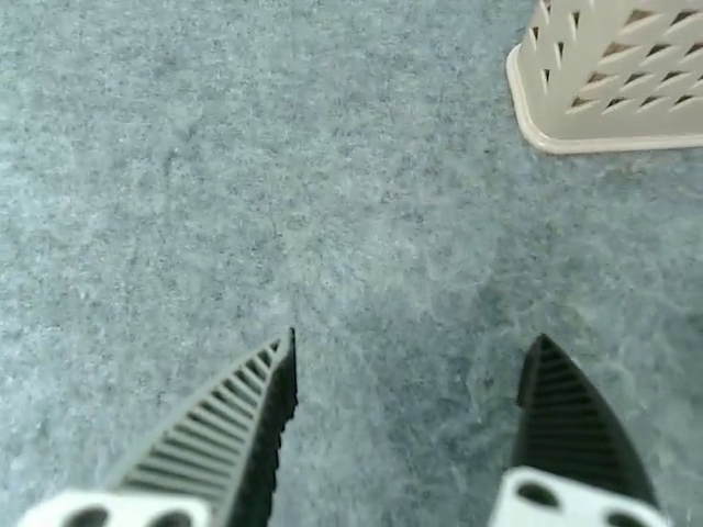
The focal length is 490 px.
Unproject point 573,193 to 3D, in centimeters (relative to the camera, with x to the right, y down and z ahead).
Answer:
(10.0, -3.3, 22.3)

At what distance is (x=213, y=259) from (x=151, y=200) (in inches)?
1.68

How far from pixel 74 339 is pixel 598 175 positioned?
0.241 meters

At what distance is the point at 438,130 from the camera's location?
0.777ft

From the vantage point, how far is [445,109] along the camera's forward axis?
240 millimetres

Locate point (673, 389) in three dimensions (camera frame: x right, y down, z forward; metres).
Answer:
(0.125, 0.047, 0.193)

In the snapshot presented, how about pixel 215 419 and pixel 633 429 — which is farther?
pixel 633 429

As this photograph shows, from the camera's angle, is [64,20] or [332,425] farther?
[64,20]

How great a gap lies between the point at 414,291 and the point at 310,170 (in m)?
0.074

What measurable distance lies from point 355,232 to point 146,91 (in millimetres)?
126

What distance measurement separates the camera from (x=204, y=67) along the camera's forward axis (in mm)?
248

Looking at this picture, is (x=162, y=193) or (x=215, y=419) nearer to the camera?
(x=215, y=419)

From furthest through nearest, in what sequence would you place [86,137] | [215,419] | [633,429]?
[86,137] > [633,429] > [215,419]

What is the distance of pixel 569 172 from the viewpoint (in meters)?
0.227

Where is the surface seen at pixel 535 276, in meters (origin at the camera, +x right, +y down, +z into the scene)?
(0.080, 0.004, 0.214)

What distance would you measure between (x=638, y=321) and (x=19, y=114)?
0.981 feet

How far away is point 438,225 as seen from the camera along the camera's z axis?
0.222m

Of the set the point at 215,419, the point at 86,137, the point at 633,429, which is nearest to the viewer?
the point at 215,419

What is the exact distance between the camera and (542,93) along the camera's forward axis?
0.746ft

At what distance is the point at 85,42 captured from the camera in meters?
0.255

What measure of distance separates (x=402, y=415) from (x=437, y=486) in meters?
0.029

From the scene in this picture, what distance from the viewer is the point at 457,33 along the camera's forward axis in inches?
9.98

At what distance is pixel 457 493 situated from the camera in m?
0.188
